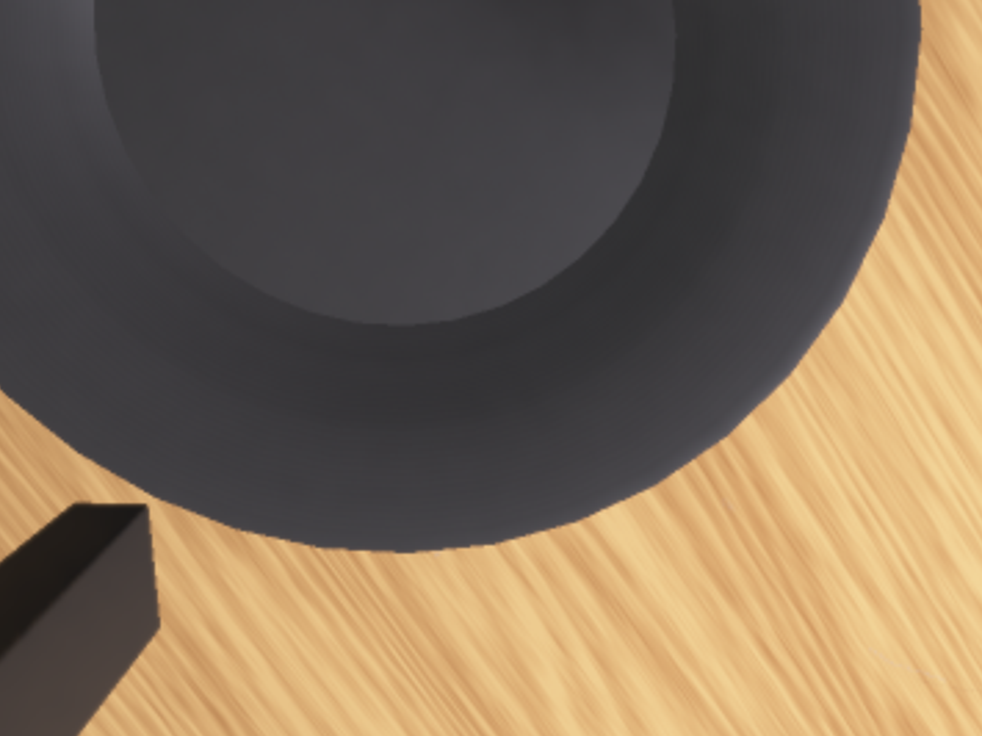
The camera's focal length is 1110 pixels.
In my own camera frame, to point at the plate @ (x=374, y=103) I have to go up.
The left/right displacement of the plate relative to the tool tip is 1.7 inches to the left.
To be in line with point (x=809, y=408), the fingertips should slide 1.3 inches to the right.
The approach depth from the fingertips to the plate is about 3.2 inches.
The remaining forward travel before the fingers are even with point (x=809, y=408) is 3.3 inches.
